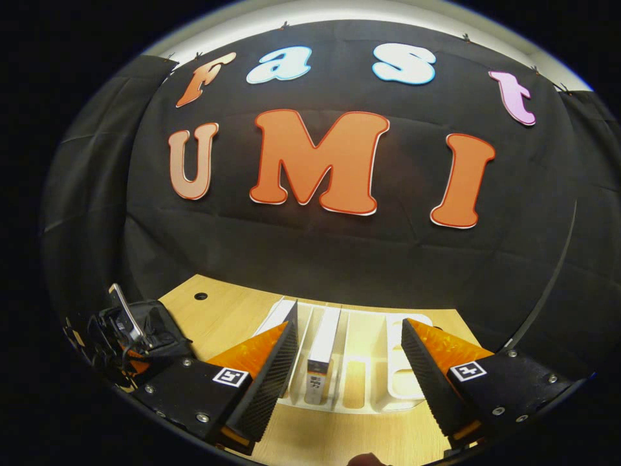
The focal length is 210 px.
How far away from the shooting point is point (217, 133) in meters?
0.554

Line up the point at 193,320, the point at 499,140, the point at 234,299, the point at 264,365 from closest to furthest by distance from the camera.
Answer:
the point at 264,365 → the point at 499,140 → the point at 193,320 → the point at 234,299

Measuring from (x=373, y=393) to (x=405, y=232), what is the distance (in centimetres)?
47.2

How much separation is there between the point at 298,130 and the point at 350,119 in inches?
5.51

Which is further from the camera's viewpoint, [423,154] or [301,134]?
[301,134]

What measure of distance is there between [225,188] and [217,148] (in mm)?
156

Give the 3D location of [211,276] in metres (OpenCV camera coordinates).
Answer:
(-0.437, 0.207, 0.812)

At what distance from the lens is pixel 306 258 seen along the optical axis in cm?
64.5

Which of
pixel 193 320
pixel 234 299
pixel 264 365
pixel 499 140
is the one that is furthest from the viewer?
pixel 234 299

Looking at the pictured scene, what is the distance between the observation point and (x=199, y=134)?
0.569 meters

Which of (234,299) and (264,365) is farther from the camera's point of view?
(234,299)

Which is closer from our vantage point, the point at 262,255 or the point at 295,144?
the point at 295,144

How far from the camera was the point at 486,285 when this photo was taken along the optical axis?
51.3 cm

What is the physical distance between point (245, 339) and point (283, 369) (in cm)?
50.8

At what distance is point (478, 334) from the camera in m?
0.577

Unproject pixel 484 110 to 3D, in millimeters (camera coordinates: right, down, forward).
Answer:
(465, -409, 321)

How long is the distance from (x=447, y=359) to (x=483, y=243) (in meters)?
0.603

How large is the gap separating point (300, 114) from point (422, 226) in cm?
48.0

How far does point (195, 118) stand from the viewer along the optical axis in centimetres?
55.3

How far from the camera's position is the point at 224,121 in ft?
1.760

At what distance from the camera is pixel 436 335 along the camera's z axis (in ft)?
0.325

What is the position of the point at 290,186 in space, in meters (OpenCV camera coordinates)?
(-0.059, -0.146, 0.561)

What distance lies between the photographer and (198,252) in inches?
30.27
